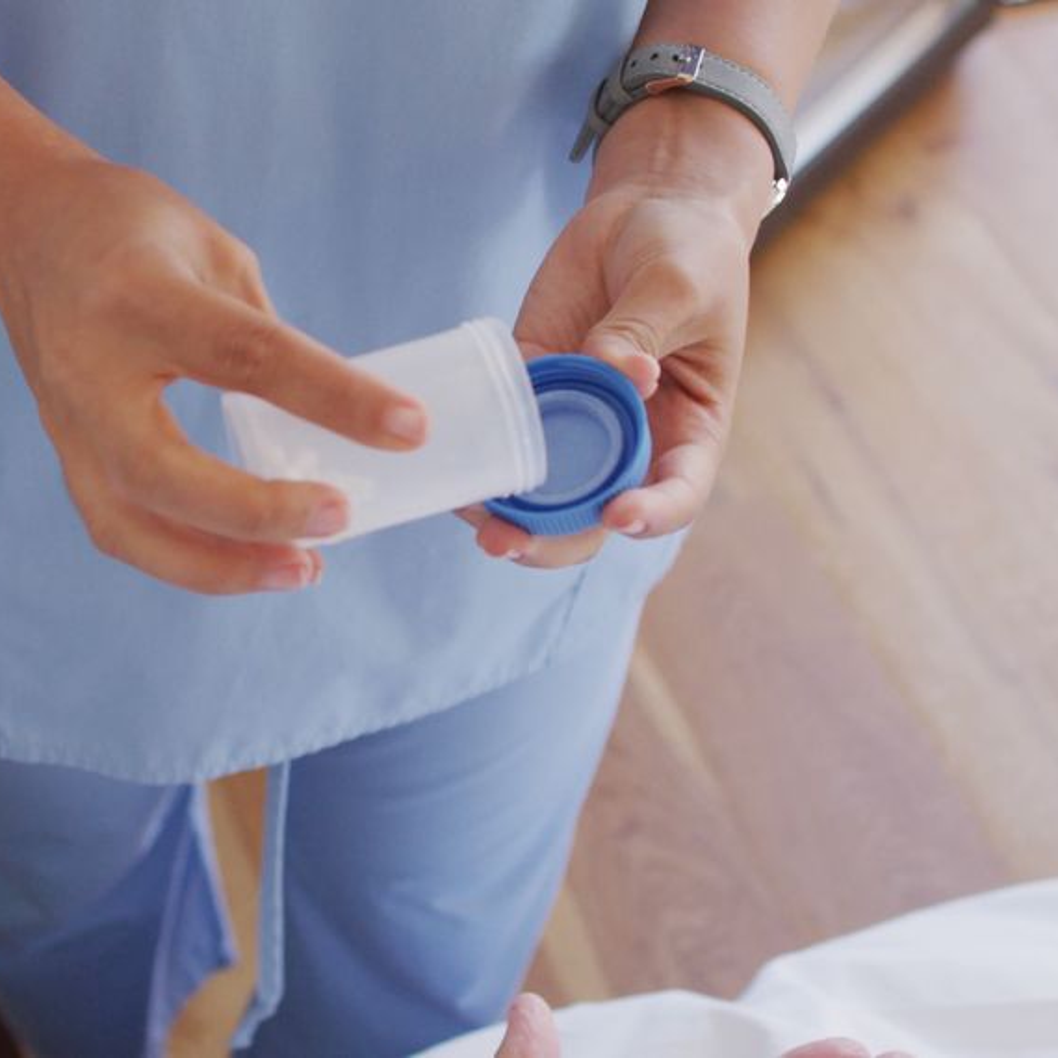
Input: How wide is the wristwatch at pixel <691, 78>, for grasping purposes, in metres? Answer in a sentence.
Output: The physical width of the wristwatch at pixel <691, 78> comes out to 0.058 metres.
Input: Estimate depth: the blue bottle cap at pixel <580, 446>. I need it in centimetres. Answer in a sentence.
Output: The blue bottle cap at pixel <580, 446> is at a depth of 68.3 centimetres.
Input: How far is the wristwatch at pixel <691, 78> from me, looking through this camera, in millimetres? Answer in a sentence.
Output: The range from the camera to the wristwatch at pixel <691, 78> is 726 millimetres.
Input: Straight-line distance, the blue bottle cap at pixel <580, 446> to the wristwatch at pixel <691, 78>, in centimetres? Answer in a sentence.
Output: Measured point to point, the blue bottle cap at pixel <580, 446> and the wristwatch at pixel <691, 78> are 12.2 centimetres apart.
